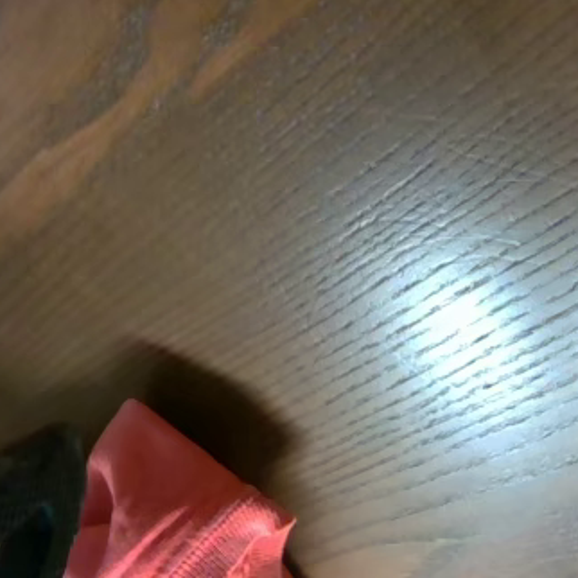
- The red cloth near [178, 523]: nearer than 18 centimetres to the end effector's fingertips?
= yes
